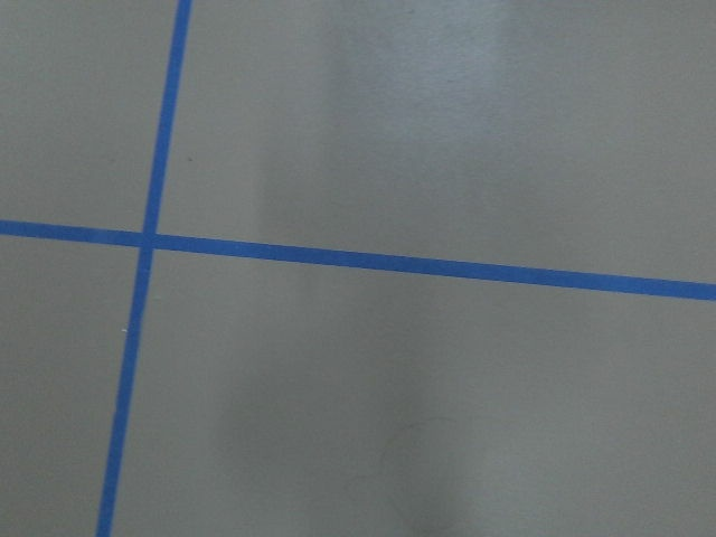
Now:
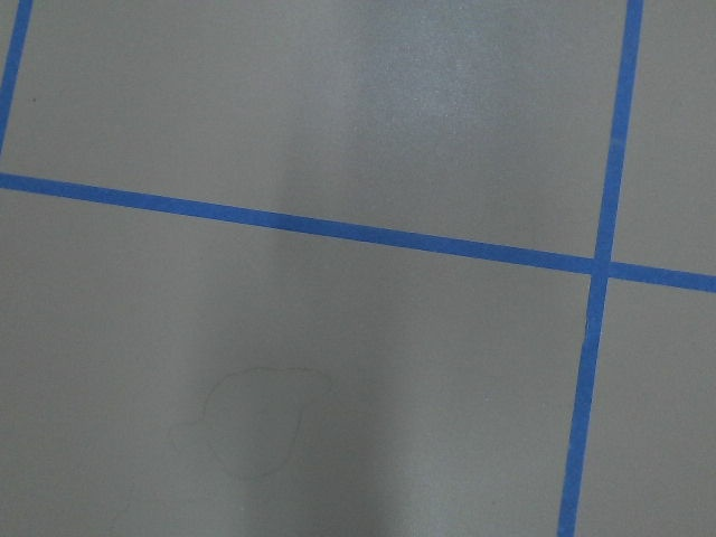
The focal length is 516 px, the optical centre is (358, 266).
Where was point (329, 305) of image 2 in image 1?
[486, 349]
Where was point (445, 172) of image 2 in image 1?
[596, 209]
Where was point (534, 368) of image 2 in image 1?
[702, 403]
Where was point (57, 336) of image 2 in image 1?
[213, 390]
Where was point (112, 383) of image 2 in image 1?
[271, 435]
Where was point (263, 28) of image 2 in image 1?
[400, 74]
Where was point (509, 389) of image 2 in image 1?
[678, 426]
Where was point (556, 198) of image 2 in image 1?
[713, 229]
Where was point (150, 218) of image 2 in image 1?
[299, 269]
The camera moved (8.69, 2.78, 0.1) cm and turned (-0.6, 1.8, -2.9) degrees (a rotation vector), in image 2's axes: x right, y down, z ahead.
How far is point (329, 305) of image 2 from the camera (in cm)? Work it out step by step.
Same point in image 1: (486, 349)
Lens distortion: small
With the camera's turn undone = (486, 349) rotated by (0.6, -1.8, 2.9) degrees = (465, 349)
Shift in x = 465 - 329 = 136 px
Pixels from centre = 465 - 358 = 107 px
Depth = (focal length × move right - pixels from centre × move ahead) / shift = (516 × 8.69 - 107 × 0.1) / 136 = (4484.04 - 10.7) / 136 = 4473.34 / 136 = 32.9 cm
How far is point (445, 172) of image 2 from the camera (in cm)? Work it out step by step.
Same point in image 1: (596, 209)
Lens distortion: small
With the camera's turn undone = (596, 209) rotated by (0.6, -1.8, 2.9) degrees = (580, 216)
Shift in x = 580 - 445 = 135 px
Pixels from centre = 580 - 358 = 222 px
Depth = (focal length × move right - pixels from centre × move ahead) / shift = (516 × 8.69 - 222 × 0.1) / 135 = (4484.04 - 22.2) / 135 = 4461.84 / 135 = 33.1 cm
